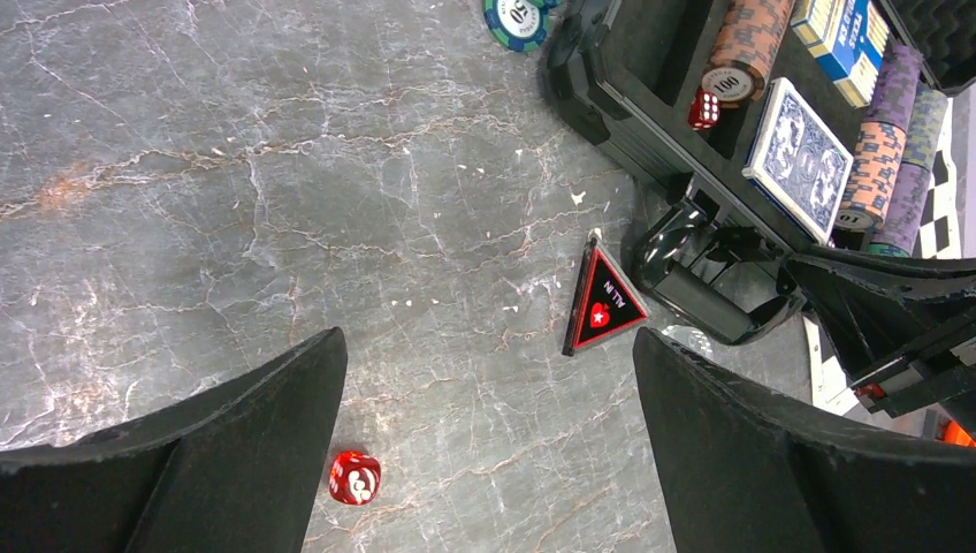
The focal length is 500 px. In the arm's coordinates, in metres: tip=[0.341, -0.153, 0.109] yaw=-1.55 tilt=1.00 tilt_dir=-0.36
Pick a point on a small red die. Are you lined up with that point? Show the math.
Small red die: pixel (353, 475)
Going straight down, the gripper lands at: (386, 321)
Gap right in the image ≈ -0.019 m
Gap up in the image ≈ -0.064 m
Image right, in the arm's axes = (cos(yaw), sin(yaw)) = (cos(-1.55), sin(-1.55)) = (0.021, -1.000)
Image up, in the arm's axes = (-sin(yaw), cos(yaw)) = (1.000, 0.021)
Move = gap right × image right + gap up × image up = -0.019 × (0.021, -1.000) + (-0.064) × (1.000, 0.021) = (-0.064, 0.018) m
Goal = tip + move = (0.341, -0.153) + (-0.064, 0.018) = (0.277, -0.135) m
Length of the move = √((-0.064)² + 0.018²) = 0.066 m
Lined up (within 0.02 m)? 0.066 ≥ 0.02, so no
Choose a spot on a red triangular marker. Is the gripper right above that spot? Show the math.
Red triangular marker: pixel (608, 305)
Going straight down, the gripper lands at: (386, 321)
Gap right in the image ≈ 0.132 m
Gap up in the image ≈ 0.003 m
Image right, in the arm's axes = (cos(yaw), sin(yaw)) = (cos(-1.55), sin(-1.55)) = (0.021, -1.000)
Image up, in the arm's axes = (-sin(yaw), cos(yaw)) = (1.000, 0.021)
Move = gap right × image right + gap up × image up = 0.132 × (0.021, -1.000) + 0.003 × (1.000, 0.021) = (0.006, -0.132) m
Goal = tip + move = (0.341, -0.153) + (0.006, -0.132) = (0.347, -0.285) m
Length of the move = √(0.006² + (-0.132)²) = 0.132 m
Lined up (within 0.02 m)? 0.132 ≥ 0.02, so no
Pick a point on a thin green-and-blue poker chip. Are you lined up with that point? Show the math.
Thin green-and-blue poker chip: pixel (523, 31)
Going straight down, the gripper lands at: (386, 321)
Gap right in the image ≈ 0.071 m
Gap up in the image ≈ 0.151 m
Image right, in the arm's axes = (cos(yaw), sin(yaw)) = (cos(-1.55), sin(-1.55)) = (0.021, -1.000)
Image up, in the arm's axes = (-sin(yaw), cos(yaw)) = (1.000, 0.021)
Move = gap right × image right + gap up × image up = 0.071 × (0.021, -1.000) + 0.151 × (1.000, 0.021) = (0.152, -0.068) m
Goal = tip + move = (0.341, -0.153) + (0.152, -0.068) = (0.493, -0.221) m
Length of the move = √(0.152² + (-0.068)²) = 0.167 m
Lined up (within 0.02 m)? 0.167 ≥ 0.02, so no
